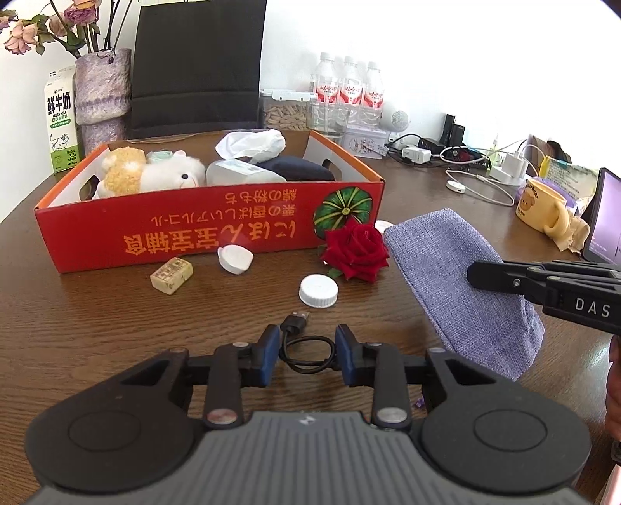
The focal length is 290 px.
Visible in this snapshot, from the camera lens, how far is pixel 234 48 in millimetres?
423

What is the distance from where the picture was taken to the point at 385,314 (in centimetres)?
22.2

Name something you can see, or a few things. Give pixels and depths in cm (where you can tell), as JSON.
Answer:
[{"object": "red box", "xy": [209, 230], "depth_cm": 23.6}, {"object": "milk carton", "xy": [60, 120]}, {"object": "black USB cable", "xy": [306, 347]}]

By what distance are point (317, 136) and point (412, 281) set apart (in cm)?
30.3

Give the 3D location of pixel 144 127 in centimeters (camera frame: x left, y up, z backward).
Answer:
(32.3, 26.3, -46.4)

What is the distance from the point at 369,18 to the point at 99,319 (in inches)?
31.43

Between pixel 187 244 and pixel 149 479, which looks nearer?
pixel 149 479

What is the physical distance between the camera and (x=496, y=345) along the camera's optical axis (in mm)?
157

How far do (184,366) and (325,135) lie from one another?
0.53 meters

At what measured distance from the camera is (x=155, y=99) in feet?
1.44

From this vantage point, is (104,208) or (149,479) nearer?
(149,479)

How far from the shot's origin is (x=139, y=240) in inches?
8.62

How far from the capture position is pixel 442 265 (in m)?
0.19

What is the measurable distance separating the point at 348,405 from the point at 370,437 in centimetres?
11.6

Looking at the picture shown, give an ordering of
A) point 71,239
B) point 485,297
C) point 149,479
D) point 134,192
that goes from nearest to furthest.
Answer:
point 149,479
point 485,297
point 71,239
point 134,192

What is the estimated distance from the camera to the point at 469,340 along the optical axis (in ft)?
0.54

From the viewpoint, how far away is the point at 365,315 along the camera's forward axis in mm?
220

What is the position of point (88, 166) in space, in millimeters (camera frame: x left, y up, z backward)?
(277, 118, -273)
